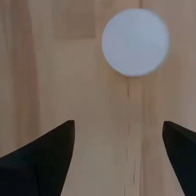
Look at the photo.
left-right and up-down from the tool axis to the white cap at pixel <136, 42> ... right by 0.01 metres, up by 0.05 metres
forward gap from the gripper tips along the tool axis to the white cap at pixel <136, 42> ... 0.02 metres
